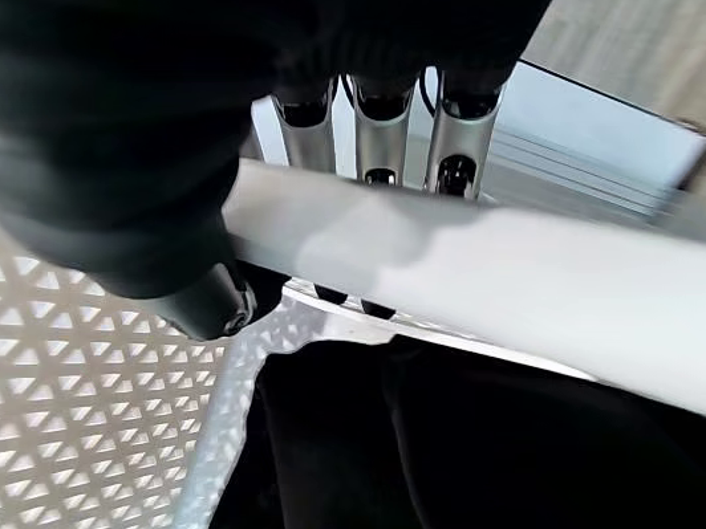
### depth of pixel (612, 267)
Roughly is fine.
Depth: 8 centimeters.

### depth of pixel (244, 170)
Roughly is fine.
Depth: 11 centimeters.

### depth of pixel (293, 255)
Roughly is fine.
Depth: 10 centimeters.

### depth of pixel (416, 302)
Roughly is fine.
Depth: 9 centimeters.

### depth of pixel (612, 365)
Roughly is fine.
Depth: 8 centimeters.

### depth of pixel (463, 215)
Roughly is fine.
Depth: 9 centimeters.

